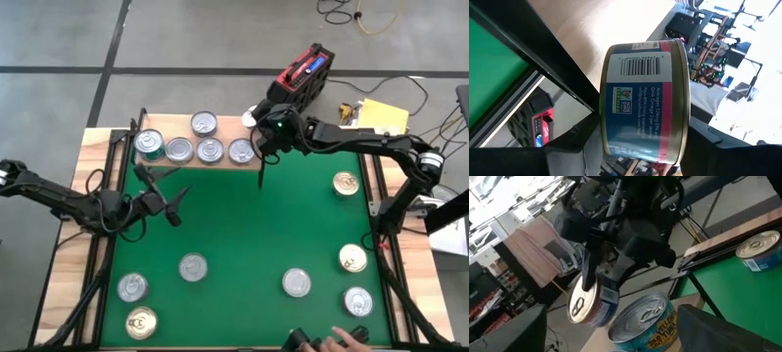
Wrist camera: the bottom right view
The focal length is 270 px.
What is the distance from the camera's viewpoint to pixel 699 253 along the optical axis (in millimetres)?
799

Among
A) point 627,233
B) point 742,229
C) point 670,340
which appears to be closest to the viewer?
point 670,340

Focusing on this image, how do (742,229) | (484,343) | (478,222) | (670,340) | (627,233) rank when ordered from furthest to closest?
(478,222), (742,229), (627,233), (670,340), (484,343)

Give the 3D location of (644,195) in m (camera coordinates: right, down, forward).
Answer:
(0.024, -0.091, 0.363)

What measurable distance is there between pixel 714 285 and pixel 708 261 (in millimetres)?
113

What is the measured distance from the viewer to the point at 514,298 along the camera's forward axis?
3162 mm

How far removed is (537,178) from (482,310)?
9.479 feet

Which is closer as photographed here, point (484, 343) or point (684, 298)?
point (484, 343)

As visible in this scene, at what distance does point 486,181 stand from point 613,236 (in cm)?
483.8

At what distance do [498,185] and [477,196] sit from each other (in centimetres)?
41.2

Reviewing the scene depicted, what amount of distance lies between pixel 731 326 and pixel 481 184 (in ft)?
16.717

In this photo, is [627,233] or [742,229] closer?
[627,233]

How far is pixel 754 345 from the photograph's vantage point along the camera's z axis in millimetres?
75

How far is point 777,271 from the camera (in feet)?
1.778

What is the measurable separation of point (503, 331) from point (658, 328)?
228 millimetres

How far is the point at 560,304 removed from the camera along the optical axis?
4.899m

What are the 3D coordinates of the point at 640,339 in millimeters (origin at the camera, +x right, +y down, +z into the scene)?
(15, 79, 284)

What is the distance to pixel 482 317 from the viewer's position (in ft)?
8.984

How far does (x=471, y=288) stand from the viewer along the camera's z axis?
2815 mm

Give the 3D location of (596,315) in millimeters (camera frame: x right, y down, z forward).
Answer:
(-41, 71, 368)

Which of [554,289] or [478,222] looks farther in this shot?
[554,289]

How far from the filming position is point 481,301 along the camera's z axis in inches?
112.03

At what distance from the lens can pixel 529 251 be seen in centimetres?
472.6
